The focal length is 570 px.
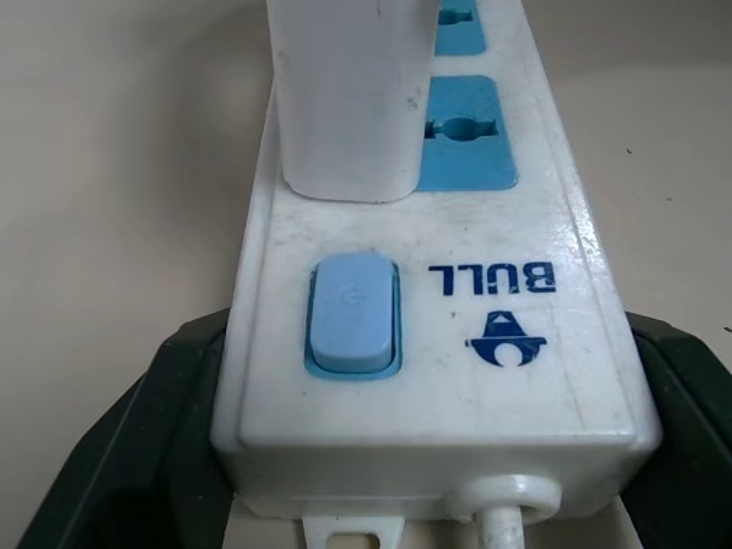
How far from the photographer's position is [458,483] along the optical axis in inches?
3.10

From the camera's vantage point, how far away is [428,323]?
80mm

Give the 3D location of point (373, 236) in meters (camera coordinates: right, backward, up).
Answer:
(0.001, -0.090, 0.006)

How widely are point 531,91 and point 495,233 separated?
1.56 inches

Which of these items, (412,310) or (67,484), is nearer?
(67,484)

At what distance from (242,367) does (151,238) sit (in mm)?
69

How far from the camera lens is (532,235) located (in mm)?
89

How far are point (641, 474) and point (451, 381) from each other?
29 mm

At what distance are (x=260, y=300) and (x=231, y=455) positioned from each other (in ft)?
0.074

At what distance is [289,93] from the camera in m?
0.081

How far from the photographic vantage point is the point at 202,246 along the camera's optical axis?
0.432 feet

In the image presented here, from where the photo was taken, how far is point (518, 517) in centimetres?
7.8

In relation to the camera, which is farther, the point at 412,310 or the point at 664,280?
the point at 664,280

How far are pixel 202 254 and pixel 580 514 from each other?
0.303ft

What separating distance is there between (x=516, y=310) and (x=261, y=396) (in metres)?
0.037

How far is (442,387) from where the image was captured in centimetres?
7.4

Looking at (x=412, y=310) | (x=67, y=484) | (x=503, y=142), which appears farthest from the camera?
(x=503, y=142)

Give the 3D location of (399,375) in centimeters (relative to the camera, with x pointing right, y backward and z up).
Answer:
(0.4, -7.6, -1.3)

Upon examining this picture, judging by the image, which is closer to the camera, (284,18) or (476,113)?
(284,18)

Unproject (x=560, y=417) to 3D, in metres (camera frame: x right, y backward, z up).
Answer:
(0.024, -0.071, -0.018)

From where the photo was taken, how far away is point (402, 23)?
0.072m

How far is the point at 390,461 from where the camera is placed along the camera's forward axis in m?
0.074

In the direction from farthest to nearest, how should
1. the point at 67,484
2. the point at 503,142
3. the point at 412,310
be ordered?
the point at 503,142
the point at 412,310
the point at 67,484
